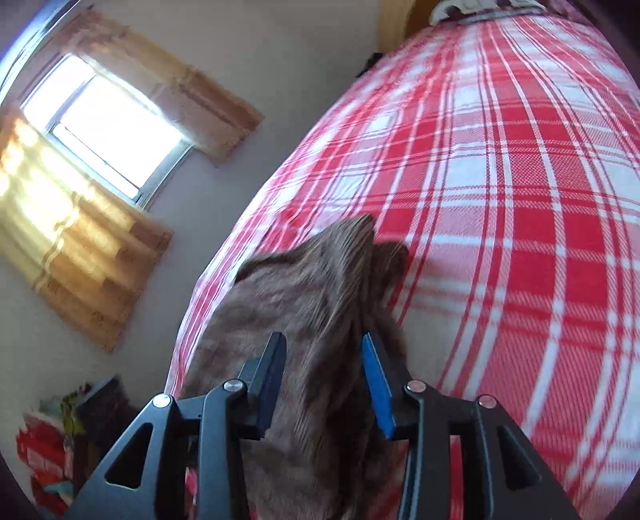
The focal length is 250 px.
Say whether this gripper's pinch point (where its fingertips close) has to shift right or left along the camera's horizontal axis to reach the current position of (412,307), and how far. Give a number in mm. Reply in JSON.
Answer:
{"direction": "right", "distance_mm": 57}

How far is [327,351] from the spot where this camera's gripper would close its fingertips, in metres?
0.005

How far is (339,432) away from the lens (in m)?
0.116

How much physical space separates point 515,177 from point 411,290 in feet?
0.416

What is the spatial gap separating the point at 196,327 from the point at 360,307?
357 millimetres

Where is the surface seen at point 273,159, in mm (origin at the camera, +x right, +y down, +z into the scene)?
(-294, -691, 1338)

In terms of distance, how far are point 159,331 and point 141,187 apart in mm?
795

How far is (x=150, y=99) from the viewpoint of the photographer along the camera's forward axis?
76.9cm

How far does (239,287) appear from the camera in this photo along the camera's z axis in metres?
0.248

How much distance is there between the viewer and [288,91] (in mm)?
1283

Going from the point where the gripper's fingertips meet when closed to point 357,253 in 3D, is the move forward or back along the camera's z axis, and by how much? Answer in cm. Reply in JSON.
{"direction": "forward", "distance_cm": 3.0}

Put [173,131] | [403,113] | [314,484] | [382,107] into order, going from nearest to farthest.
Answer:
[314,484] < [403,113] < [382,107] < [173,131]

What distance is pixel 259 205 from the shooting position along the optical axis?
1.686ft

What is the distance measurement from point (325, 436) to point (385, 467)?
0.040 m

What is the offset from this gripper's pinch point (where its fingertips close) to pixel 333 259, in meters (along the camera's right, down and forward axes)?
(0.006, -0.048, 0.040)

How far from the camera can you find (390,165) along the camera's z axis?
0.264 m

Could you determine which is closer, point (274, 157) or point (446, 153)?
point (446, 153)

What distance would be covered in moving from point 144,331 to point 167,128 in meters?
1.155

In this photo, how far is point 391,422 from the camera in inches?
2.55

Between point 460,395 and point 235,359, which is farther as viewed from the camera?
point 235,359

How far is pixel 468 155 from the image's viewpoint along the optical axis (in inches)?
7.15

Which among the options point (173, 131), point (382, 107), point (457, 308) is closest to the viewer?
point (457, 308)

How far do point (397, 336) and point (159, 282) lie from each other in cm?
130.5

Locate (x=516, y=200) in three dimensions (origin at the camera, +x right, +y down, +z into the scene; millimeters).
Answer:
(139, -54, 130)

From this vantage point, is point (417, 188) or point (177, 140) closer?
point (417, 188)

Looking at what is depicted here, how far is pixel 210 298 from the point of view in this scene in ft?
1.345

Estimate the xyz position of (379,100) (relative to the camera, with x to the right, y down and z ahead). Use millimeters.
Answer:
(122, -378, 423)
